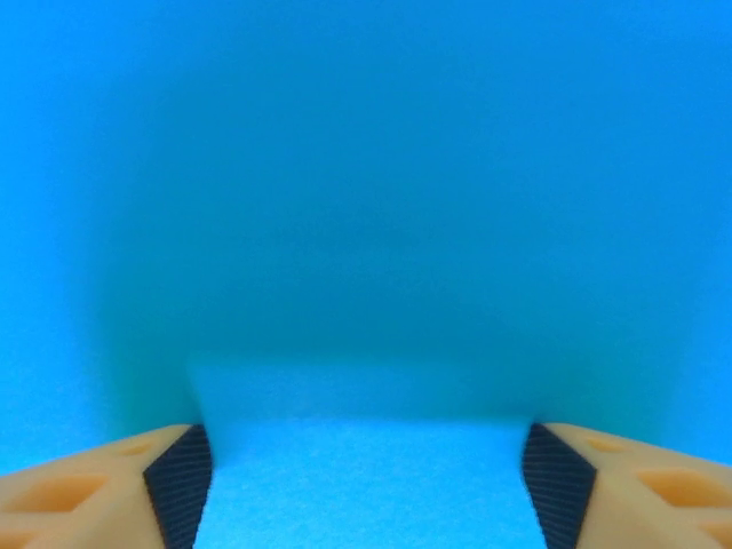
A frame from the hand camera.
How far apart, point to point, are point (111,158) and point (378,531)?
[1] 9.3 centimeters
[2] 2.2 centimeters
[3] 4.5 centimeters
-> 1
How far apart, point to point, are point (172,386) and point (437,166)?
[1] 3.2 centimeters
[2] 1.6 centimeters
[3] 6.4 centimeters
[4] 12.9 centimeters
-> 3
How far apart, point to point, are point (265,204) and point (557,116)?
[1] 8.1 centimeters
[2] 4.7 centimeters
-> 2
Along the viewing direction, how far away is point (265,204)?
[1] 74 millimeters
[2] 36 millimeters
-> 1
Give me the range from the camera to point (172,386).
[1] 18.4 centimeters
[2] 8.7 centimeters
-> 2
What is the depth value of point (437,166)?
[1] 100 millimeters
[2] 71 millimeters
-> 2
